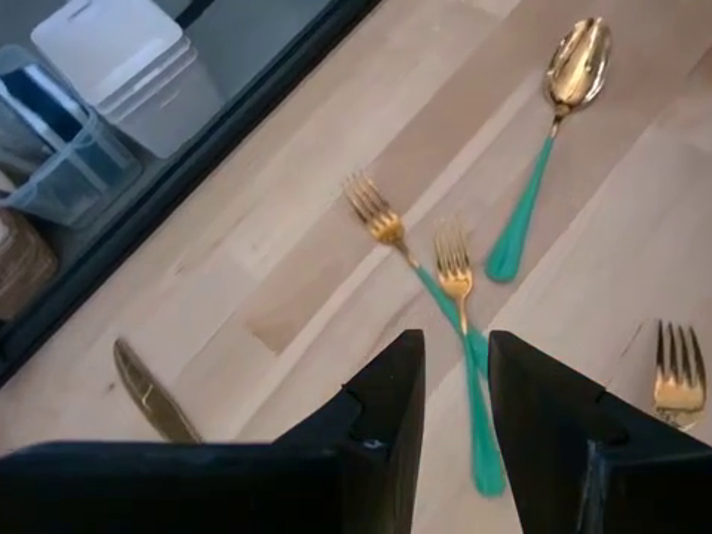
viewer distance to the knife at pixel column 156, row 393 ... 339 mm.
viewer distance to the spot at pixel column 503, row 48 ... 369 mm.
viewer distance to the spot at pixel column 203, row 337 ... 345 mm.
